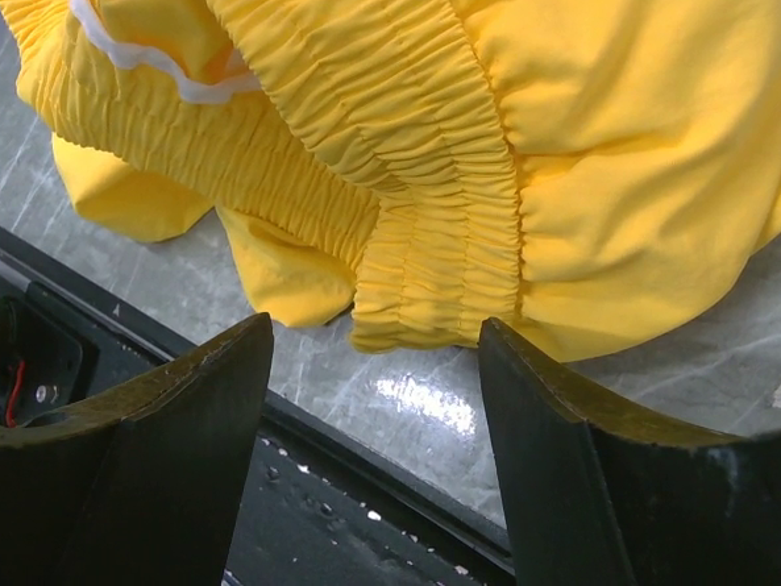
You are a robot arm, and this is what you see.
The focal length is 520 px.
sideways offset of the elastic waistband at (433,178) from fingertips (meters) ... 0.016 right
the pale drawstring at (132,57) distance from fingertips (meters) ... 0.101
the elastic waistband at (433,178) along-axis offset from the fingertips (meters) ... 0.022
